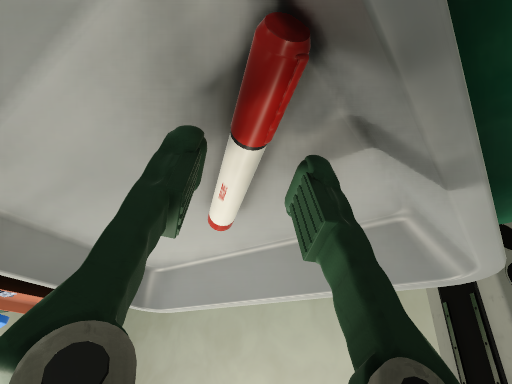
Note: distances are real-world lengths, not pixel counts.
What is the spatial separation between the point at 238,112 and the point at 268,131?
0.044 ft

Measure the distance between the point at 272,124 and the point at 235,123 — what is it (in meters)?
0.016

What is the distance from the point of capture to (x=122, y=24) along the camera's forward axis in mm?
105

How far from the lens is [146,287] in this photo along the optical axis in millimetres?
332

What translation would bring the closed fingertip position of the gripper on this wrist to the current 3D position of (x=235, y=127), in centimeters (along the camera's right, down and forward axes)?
(-0.5, -1.7, -1.3)

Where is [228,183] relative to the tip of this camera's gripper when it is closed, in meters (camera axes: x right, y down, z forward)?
(-0.010, 0.005, 0.017)

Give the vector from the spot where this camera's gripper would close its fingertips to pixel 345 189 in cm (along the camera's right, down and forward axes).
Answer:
(5.5, 0.7, 4.3)

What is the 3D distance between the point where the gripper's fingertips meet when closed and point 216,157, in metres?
0.034

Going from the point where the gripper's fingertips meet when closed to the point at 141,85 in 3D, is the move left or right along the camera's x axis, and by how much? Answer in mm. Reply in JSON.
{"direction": "left", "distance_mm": 44}

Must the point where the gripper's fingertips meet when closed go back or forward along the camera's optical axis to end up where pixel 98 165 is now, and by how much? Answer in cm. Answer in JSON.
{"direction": "forward", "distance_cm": 4.2}

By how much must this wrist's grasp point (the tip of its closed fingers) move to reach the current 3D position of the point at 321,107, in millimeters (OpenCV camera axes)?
(31, -27, -7)

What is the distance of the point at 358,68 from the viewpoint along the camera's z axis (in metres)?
0.087

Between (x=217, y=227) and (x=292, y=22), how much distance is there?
0.430 ft

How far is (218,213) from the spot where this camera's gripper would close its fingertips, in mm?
54

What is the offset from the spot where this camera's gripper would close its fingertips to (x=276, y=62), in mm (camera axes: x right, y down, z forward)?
(10, -30, -43)

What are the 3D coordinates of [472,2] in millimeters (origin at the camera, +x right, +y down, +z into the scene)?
(67, -58, 95)

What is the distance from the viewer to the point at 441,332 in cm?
66.0

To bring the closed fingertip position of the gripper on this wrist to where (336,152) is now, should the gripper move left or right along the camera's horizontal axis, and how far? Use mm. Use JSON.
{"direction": "right", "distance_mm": 43}

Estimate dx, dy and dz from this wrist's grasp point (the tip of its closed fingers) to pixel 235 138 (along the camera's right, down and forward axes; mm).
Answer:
(-5, -13, -9)

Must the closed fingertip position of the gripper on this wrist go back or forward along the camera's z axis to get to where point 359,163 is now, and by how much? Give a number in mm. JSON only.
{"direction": "forward", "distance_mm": 23}
